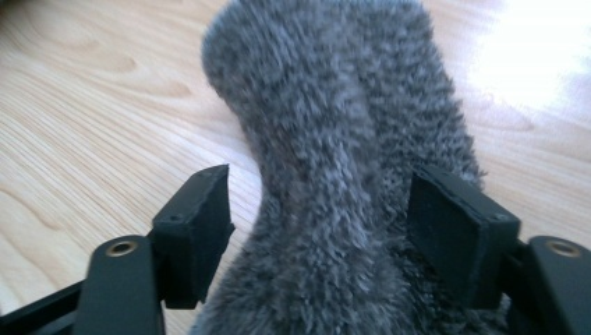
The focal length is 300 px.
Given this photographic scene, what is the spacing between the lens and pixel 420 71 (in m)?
0.128

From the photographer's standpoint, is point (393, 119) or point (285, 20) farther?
point (393, 119)

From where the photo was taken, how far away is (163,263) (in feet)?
0.215

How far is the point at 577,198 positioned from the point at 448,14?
0.394 ft

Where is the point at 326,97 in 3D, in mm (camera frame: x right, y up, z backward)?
(10, 23, -98)

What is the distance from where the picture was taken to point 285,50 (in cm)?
10.0

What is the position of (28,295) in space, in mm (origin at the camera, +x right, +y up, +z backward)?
(-115, -55, -130)

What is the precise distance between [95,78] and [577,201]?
0.851ft

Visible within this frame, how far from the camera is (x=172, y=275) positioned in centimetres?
6.8

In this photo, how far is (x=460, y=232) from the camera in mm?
72

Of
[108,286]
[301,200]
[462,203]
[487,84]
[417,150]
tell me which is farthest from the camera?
[487,84]

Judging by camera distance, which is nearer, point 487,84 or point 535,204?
point 535,204

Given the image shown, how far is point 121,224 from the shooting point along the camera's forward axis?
141 millimetres

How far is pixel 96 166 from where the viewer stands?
0.158 meters

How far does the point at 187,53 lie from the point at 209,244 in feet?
0.501

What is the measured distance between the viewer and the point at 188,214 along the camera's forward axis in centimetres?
6.8

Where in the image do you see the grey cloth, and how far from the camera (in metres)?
[342,140], 0.096 metres

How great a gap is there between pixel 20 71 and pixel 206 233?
8.78 inches
